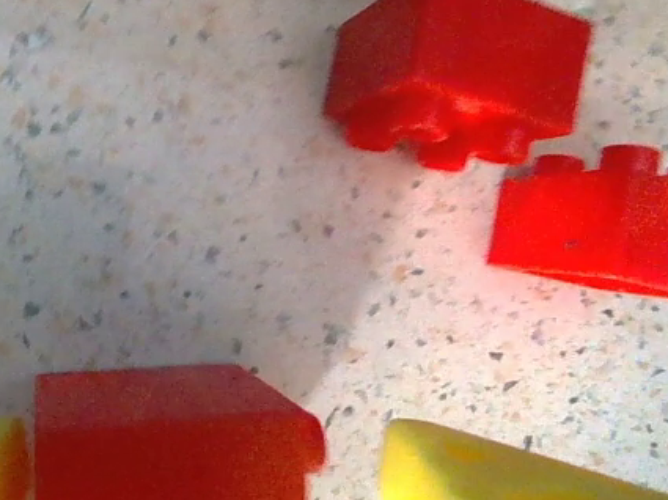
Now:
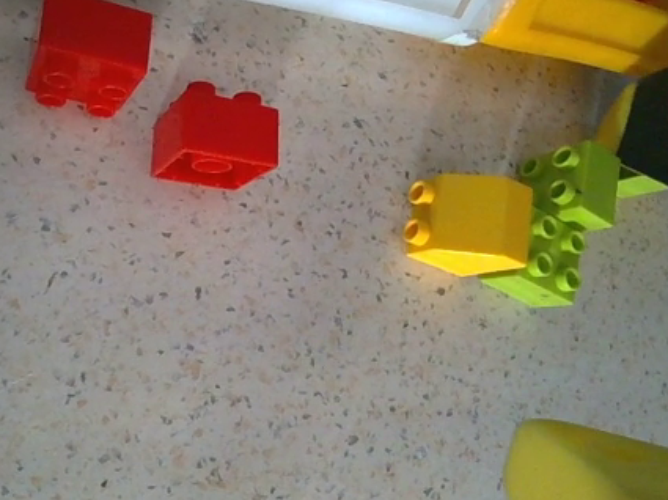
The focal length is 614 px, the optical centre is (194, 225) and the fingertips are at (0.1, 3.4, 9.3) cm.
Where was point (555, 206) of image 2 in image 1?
out of view
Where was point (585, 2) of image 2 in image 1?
out of view
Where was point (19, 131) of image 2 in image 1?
[308, 183]
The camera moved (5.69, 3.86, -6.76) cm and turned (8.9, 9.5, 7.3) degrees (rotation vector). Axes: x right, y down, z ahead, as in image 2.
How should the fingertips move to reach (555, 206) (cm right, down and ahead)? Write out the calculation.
Match in image 1: out of view, so can't triangulate
Estimated depth ≈ 24.6 cm
Right of the camera = (x - centre x) * depth / focal length = (555 - 194) * 24.6 / 614 = 14.5 cm
Down from the camera = (y - centre y) * depth / focal length = (206 - 225) * 24.6 / 614 = -0.8 cm
Offset = (right, down, depth) - fingertips = (14.5, -0.8, 24.6) - (0.1, 3.4, 9.3) = (14.4, -4.2, 15.3) cm
Would the fingertips close on that exact spot? no
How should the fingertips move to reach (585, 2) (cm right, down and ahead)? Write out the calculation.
Match in image 1: out of view, so can't triangulate
Estimated depth ≈ 24.1 cm
Right of the camera ≈ 15.6 cm
Down from the camera ≈ -8.9 cm
Offset = (right, down, depth) - fingertips = (15.6, -8.9, 24.1) - (0.1, 3.4, 9.3) = (15.5, -12.3, 14.8) cm
Would the fingertips close on that exact spot? no
